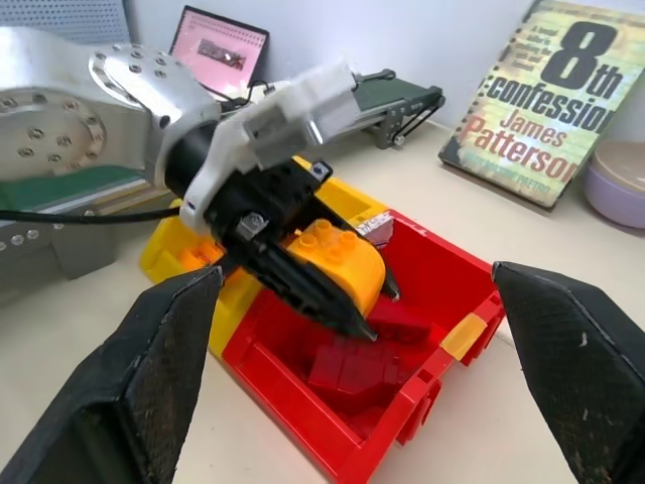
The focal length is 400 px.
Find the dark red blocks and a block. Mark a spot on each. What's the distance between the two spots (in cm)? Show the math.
Dark red blocks: pixel (359, 368), depth ≈ 25.6 cm
Block: pixel (337, 264), depth ≈ 19.6 cm
Gap across the image ≈ 7.3 cm
Depth gap = 25.6 - 19.6 = 6.0 cm
Total distance = √(gap across the image² + depth gap²) = √(7.3² + 6.0²) = 9.4 cm
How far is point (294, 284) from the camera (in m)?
0.19
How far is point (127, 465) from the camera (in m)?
0.06
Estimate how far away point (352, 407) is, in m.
0.25
